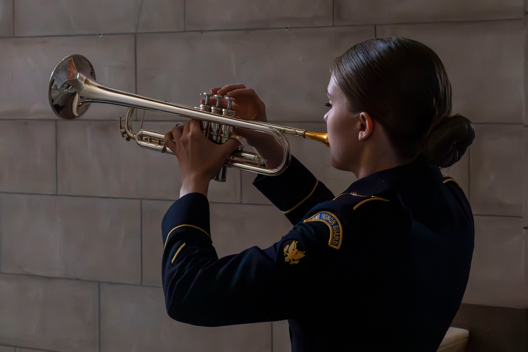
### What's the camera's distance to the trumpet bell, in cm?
131

